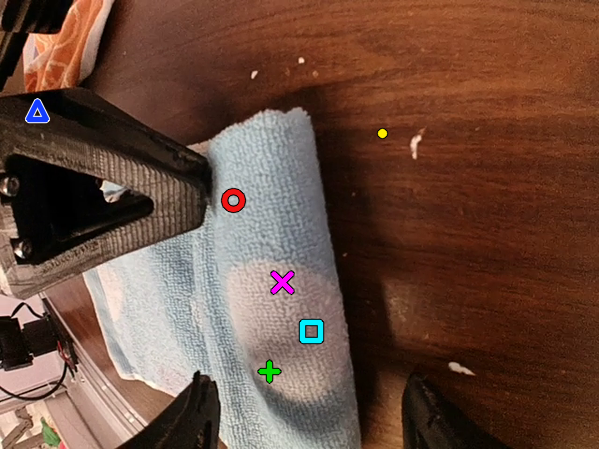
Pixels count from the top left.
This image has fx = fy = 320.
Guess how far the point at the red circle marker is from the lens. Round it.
Roughly 9 centimeters from the viewpoint.
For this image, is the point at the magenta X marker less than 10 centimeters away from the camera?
Yes.
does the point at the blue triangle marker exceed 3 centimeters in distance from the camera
Yes.
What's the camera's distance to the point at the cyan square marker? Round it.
The point at the cyan square marker sits about 8 centimeters away.
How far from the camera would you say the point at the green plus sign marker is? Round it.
About 9 centimeters from the camera.
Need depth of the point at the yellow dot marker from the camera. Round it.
Maybe 9 centimeters.
